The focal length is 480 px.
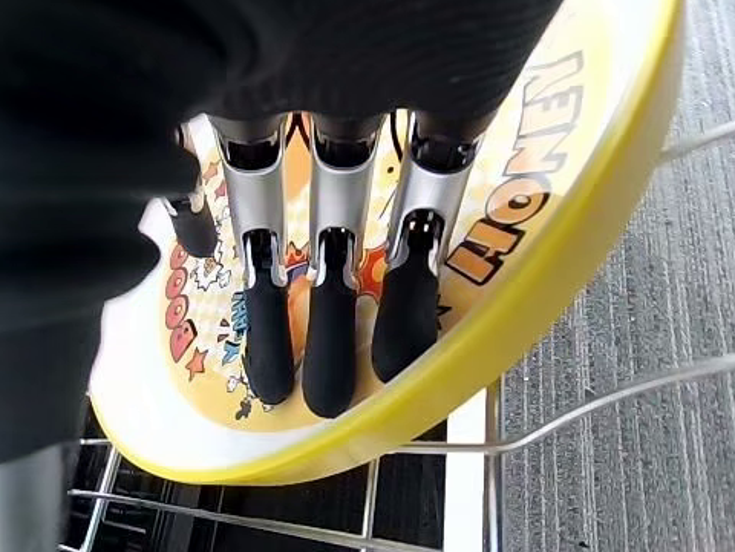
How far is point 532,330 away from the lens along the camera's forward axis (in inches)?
4.13

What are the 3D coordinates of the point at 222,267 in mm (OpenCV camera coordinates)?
(-60, -4, 195)

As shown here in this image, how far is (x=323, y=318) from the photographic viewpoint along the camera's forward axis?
0.414ft

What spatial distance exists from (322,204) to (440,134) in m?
0.034

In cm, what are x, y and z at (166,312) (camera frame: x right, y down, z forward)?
(-8.7, 1.5, 20.0)

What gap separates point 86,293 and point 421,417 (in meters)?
0.073

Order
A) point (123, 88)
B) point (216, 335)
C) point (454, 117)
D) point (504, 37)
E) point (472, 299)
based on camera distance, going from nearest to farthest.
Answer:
point (123, 88) < point (504, 37) < point (454, 117) < point (472, 299) < point (216, 335)

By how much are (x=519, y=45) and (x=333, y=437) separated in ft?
0.254

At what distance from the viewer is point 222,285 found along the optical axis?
0.191 metres

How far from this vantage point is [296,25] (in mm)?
63

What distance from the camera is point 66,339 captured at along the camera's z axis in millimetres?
56

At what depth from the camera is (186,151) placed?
0.063m

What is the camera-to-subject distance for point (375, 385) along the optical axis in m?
0.130

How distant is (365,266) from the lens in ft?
0.472

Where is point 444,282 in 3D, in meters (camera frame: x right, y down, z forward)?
(0.019, 0.002, 0.126)

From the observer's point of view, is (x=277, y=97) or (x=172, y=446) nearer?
(x=277, y=97)

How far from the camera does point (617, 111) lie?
0.098 metres

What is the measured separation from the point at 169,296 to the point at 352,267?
0.109m

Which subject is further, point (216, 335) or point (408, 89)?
point (216, 335)

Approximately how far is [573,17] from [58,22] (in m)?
0.127

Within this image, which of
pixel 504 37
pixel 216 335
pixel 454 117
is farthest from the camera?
pixel 216 335

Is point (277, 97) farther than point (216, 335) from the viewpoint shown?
No

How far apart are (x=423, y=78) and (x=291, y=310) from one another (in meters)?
0.088
